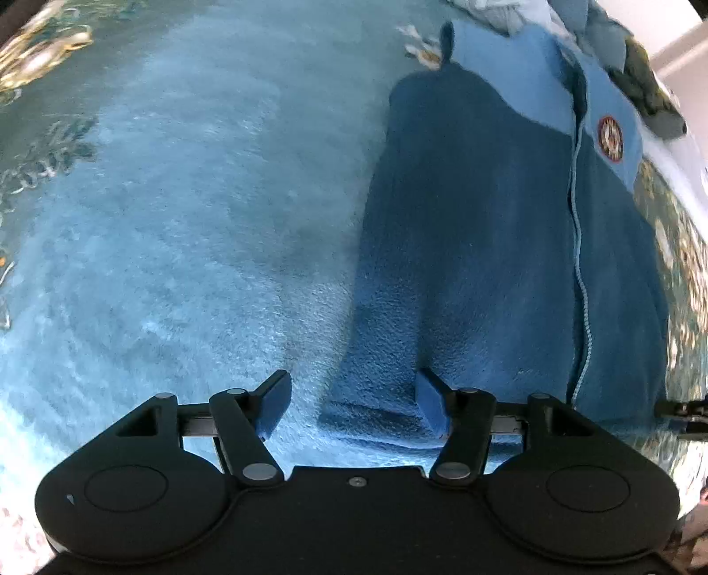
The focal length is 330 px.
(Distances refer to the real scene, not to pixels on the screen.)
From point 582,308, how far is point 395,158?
190mm

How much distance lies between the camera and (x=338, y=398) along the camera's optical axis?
0.150 meters

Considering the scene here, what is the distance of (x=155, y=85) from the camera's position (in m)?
0.176

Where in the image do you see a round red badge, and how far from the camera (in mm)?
(611, 138), 266 mm

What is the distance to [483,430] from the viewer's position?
0.075 m

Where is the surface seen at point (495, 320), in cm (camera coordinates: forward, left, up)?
(18.8, -8.2, -1.4)

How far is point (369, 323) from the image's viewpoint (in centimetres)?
16.5

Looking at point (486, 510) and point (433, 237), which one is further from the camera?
point (433, 237)

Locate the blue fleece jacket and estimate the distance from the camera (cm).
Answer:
[477,229], 19.3 cm

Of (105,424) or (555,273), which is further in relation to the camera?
(555,273)

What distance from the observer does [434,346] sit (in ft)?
0.550

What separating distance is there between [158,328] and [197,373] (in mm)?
32

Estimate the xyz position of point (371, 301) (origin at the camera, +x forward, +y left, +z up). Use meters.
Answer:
(0.168, -0.006, -0.003)

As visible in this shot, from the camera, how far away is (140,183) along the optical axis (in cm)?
16.2

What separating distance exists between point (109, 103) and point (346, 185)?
0.654 feet

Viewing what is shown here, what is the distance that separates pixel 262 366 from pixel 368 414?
6.1 cm

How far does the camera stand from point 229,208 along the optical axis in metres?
0.178

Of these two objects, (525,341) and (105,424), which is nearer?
(105,424)

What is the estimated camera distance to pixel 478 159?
0.207 metres
